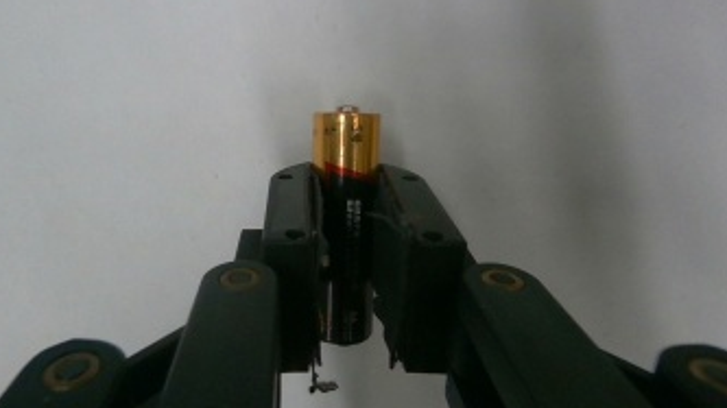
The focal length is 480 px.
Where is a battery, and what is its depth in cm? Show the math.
Pixel: (346, 129)
Endpoints: (346, 105), (346, 343)
Size in the image = 343 - 105 = 238 px
Real size: about 4.6 cm
Depth = focal length * real size / size in the image = 480 * 4.6 / 238 = 9.3 cm
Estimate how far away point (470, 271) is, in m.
0.071
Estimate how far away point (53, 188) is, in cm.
12.5
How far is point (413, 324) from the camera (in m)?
0.074
